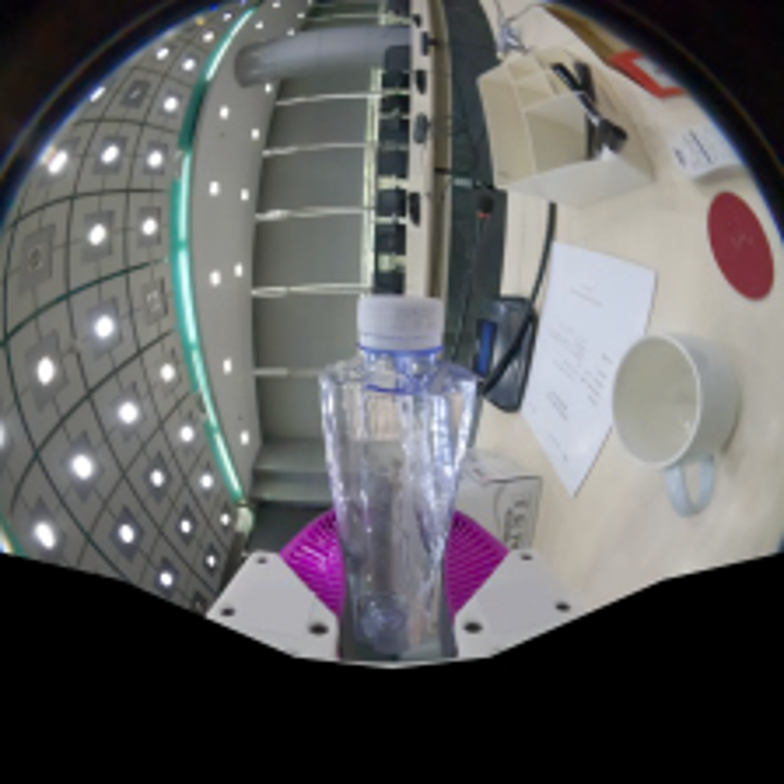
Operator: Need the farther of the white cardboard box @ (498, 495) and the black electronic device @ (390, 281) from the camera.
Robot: black electronic device
